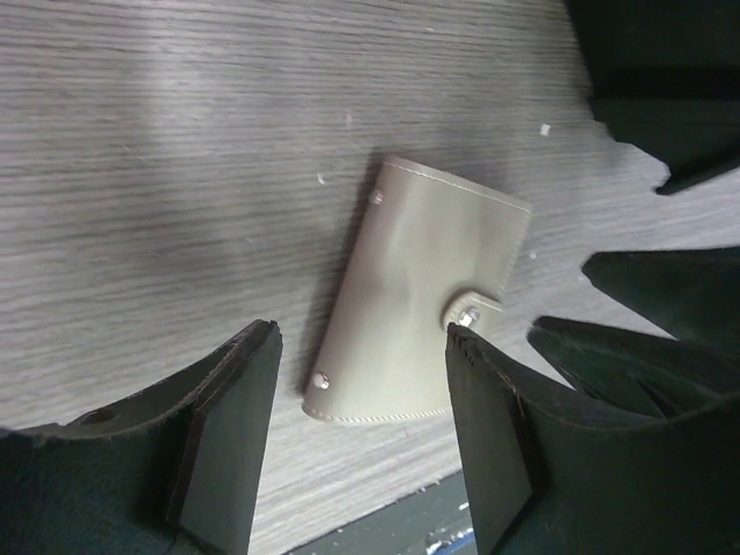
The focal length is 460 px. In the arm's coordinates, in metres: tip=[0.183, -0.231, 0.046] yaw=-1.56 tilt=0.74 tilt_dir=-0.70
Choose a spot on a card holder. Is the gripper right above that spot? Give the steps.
Card holder: pixel (441, 237)
Going straight down, the gripper lands at: (317, 302)
Error right in the image ≈ 0.041 m
Error up in the image ≈ 0.026 m
Image right, in the arm's axes = (cos(yaw), sin(yaw)) = (cos(-1.56), sin(-1.56)) = (0.011, -1.000)
Image up, in the arm's axes = (-sin(yaw), cos(yaw)) = (1.000, 0.011)
Move = error right × image right + error up × image up = 0.041 × (0.011, -1.000) + 0.026 × (1.000, 0.011) = (0.026, -0.041) m
New position = tip + move = (0.183, -0.231) + (0.026, -0.041) = (0.209, -0.272) m
Length of the move = √(0.026² + (-0.041)²) = 0.049 m
Lined up (within 0.02 m)? 0.049 ≥ 0.02, so no
